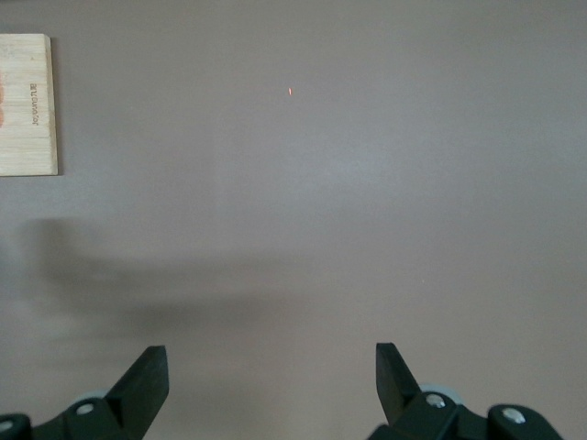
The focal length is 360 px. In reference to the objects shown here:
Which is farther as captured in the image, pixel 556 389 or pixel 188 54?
pixel 556 389

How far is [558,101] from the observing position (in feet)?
2.04

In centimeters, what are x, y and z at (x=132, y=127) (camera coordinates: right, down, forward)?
(-28.7, -16.5, 62.0)

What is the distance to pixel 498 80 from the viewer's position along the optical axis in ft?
2.03

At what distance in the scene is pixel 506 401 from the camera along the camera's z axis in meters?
0.65

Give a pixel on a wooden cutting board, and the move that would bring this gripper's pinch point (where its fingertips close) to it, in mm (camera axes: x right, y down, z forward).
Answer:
(25,102), offset (-455, -265, 442)

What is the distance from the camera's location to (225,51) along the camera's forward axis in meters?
0.61

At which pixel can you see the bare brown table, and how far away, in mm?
(367, 183), 629 mm

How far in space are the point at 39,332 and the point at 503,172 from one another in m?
0.89

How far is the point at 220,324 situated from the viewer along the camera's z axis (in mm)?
642

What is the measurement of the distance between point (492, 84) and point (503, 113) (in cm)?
5.4

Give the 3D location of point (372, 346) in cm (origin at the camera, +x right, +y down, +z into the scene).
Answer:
(14.1, 22.9, 64.6)

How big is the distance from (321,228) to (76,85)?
0.50 metres

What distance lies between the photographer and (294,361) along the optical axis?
0.65m

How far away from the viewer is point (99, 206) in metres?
0.63

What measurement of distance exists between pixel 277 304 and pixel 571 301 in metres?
0.54

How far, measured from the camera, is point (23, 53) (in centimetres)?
60.0
